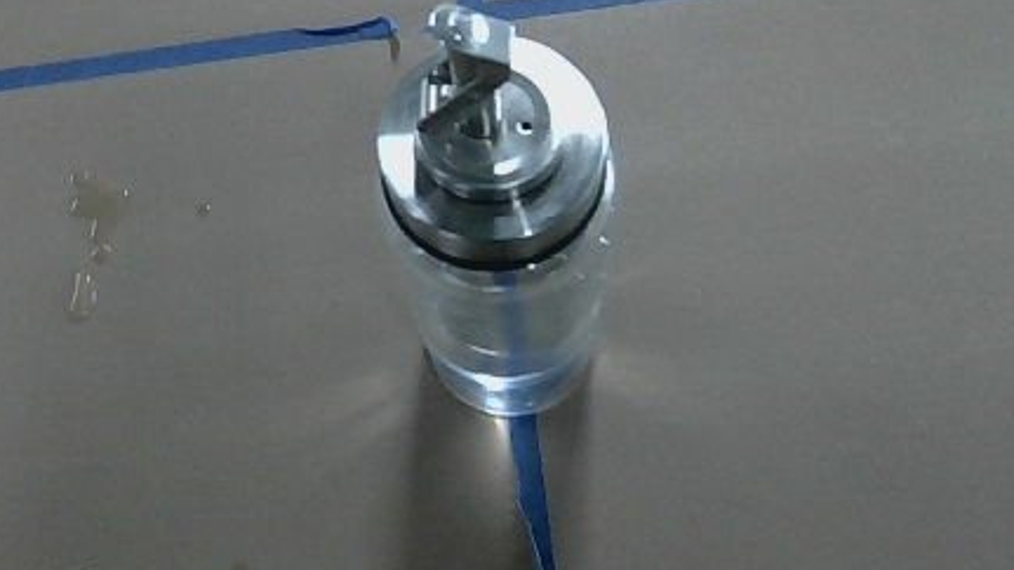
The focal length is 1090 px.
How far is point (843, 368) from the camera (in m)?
0.38
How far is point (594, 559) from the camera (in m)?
0.36
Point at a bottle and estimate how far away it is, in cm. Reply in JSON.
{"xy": [497, 168], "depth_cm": 23.3}
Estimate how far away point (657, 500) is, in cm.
36.9
